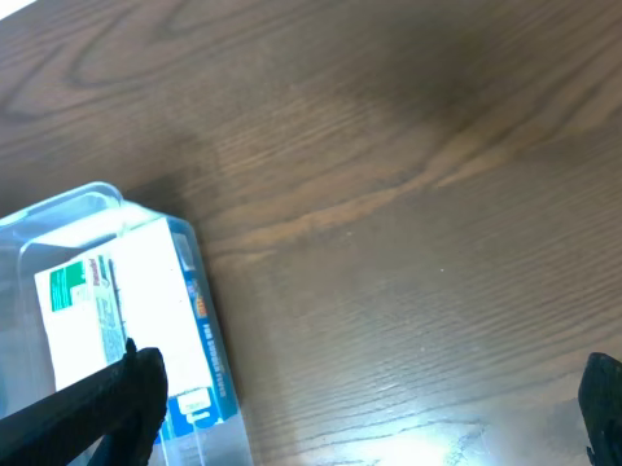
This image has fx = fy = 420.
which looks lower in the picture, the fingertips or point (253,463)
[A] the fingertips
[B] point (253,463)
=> B
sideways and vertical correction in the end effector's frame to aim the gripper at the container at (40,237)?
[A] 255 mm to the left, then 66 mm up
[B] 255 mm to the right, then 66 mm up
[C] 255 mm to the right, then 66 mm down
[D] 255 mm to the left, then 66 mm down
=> D
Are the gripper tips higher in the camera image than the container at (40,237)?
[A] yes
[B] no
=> B
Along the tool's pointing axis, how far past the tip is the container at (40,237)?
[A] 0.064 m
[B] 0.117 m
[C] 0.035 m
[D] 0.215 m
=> D
